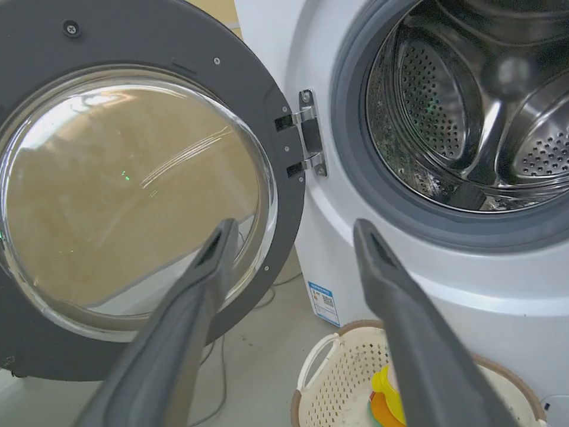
I'm checking: pixel (541, 371) further than 80cm from the camera? (Y/N) -> N.
Is it pixel (347, 297) or the machine @ (533, 308) that's closer to the camera? Use a full sentence. -> Checking pixel (347, 297) against the machine @ (533, 308), the one with less depth is the machine @ (533, 308).
camera to pixel (93, 75) distance pls
Use cm. Tell me briefly. -> The z-distance from the camera to pixel (93, 75) is 30.2cm.
From the camera's point of view, is pixel (499, 150) or pixel (541, 244) farther away? Use a full sentence. -> Seen from the camera, of pixel (541, 244) and pixel (499, 150) the further one is pixel (499, 150).
how far is the machine @ (533, 308) from pixel (541, 244) in real life
Use cm. Tell me briefly. -> Going straight from pixel (541, 244) to the machine @ (533, 308) covers 8.8cm.
How much distance separates the camera from pixel (146, 146)? Use cm. Use a full sentence. -> The distance between the camera and pixel (146, 146) comes out to 34.3cm.
Guess how far pixel (148, 257) is from the lens. Use cm. Tell me briefly. -> Judging by eye, pixel (148, 257) is 37.9cm from the camera.
